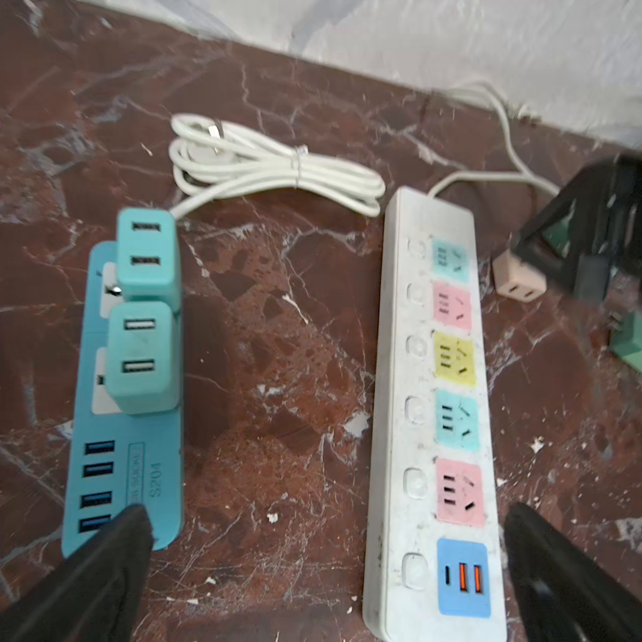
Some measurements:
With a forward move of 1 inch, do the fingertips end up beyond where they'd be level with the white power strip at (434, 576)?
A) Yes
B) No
B) No
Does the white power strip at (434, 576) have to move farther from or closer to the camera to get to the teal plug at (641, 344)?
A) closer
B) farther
B) farther
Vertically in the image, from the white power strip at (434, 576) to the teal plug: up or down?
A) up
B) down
A) up
